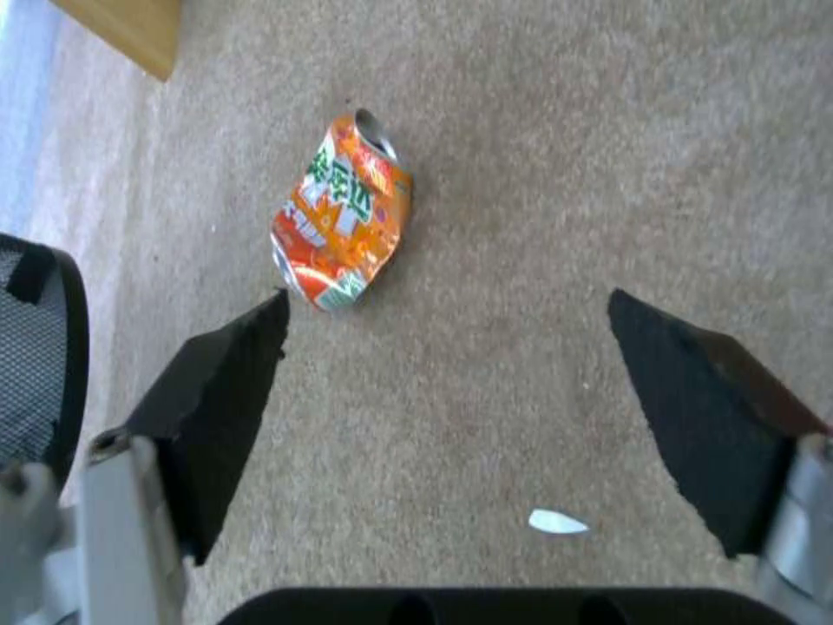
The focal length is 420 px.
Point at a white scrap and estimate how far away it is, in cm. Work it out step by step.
Location: (559, 523)
Endpoints: (528, 517), (588, 529)
Span in the image = √((588 - 528)² + (529 - 517)²) = 61 px
Actual span ≈ 3.0 cm
Depth = focal length · actual span / span in the image = 420 · 3.0 / 61 = 20.7 cm
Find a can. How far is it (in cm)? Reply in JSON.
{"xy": [340, 223], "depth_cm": 30.3}
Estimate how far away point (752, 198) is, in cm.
20.1
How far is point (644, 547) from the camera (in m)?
0.197
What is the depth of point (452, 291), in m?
0.277
